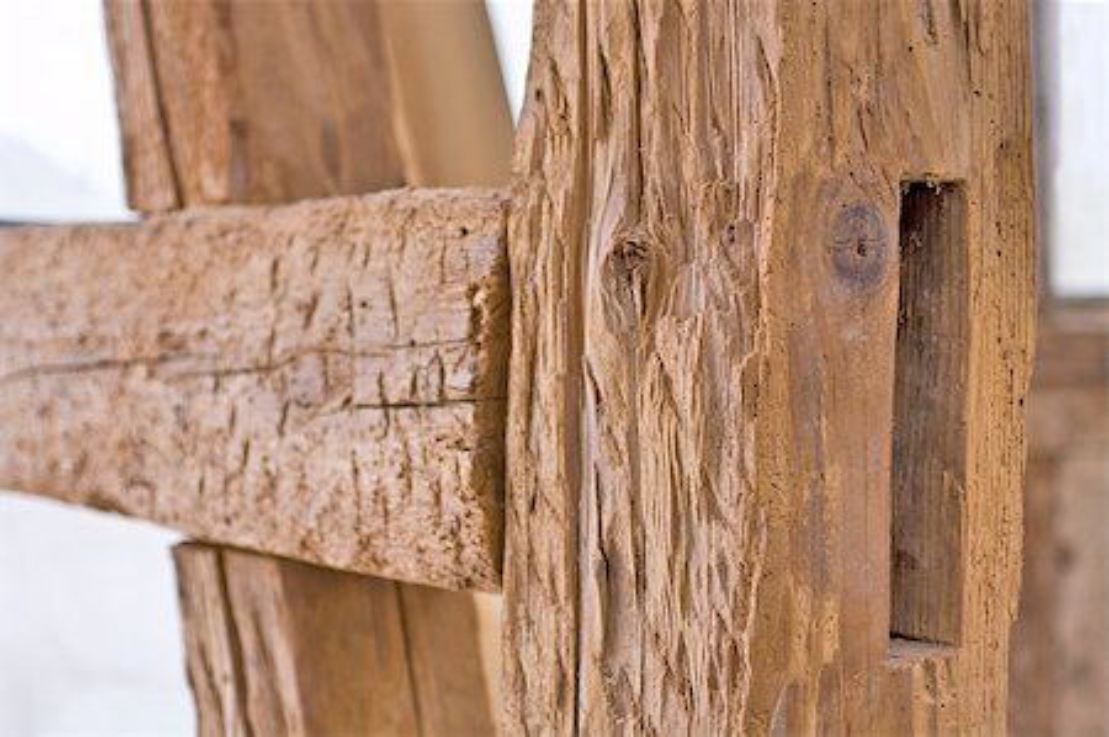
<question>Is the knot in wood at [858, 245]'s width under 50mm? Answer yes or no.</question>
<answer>yes</answer>
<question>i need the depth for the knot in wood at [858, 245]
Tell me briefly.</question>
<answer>The depth is 976mm.</answer>
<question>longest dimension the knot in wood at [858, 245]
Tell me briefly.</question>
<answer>Somewhere around 30mm.</answer>
